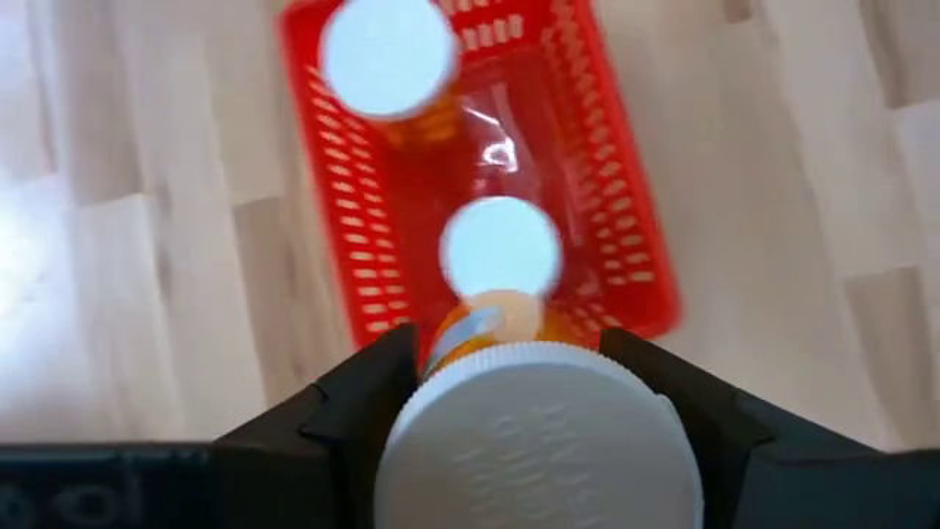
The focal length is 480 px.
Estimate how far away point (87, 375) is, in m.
0.235
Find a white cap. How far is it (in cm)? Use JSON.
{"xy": [536, 443], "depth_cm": 6.4}
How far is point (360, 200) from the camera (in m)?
0.197
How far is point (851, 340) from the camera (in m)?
0.207
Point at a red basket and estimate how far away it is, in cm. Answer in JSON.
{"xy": [347, 168], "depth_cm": 19.3}
